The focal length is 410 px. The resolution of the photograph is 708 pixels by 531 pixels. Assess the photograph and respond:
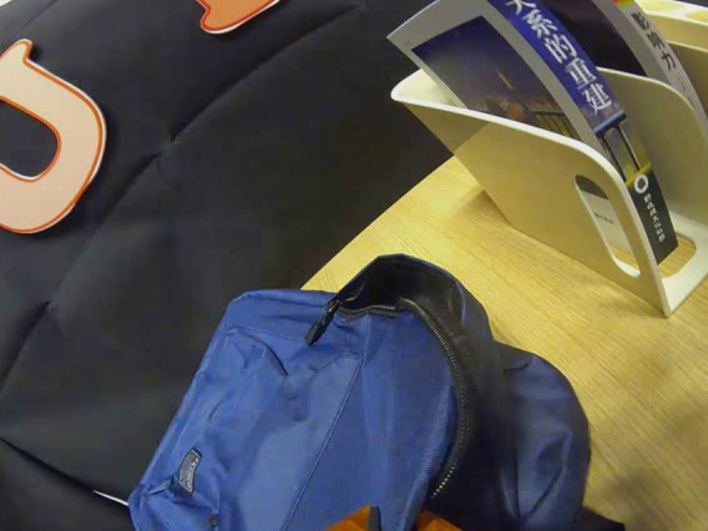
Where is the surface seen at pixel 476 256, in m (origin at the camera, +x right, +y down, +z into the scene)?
(0.124, -0.014, 0.394)

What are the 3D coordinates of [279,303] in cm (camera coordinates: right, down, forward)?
(-7.4, 4.1, 38.8)

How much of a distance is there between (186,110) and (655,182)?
1.691ft

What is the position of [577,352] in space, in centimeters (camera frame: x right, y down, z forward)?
(15.0, 5.9, 23.0)

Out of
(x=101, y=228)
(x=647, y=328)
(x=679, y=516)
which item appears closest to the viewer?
(x=679, y=516)

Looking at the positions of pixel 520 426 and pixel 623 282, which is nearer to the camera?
pixel 520 426

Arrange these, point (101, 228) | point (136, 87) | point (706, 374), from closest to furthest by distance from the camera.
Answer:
point (706, 374) → point (136, 87) → point (101, 228)

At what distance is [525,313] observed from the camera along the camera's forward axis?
290 mm

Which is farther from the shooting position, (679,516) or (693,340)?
(693,340)

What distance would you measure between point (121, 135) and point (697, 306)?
63.6cm

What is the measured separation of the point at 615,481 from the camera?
0.147 m

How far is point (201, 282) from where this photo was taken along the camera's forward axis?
0.609 m

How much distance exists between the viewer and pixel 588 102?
0.556 ft

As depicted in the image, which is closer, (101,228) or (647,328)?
(647,328)

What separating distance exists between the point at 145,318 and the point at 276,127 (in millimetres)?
402

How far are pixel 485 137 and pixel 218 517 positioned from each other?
0.371 metres

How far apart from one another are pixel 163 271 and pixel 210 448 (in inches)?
14.20

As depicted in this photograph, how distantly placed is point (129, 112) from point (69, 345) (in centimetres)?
45.3

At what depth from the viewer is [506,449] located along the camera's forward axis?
159 millimetres

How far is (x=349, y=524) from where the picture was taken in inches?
4.03

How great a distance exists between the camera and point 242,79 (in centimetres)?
46.3

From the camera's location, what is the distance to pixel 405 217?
573 mm

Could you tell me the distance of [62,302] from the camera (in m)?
0.547
